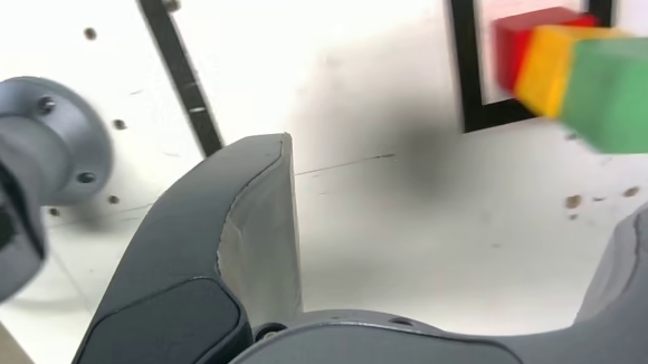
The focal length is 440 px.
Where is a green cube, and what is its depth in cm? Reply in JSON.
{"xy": [604, 106], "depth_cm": 18.0}
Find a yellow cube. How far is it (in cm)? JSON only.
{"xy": [544, 73], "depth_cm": 22.5}
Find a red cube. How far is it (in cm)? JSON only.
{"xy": [512, 30], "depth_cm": 24.4}
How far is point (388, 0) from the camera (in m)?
0.271
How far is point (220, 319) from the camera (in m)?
0.067
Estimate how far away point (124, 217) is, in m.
0.371
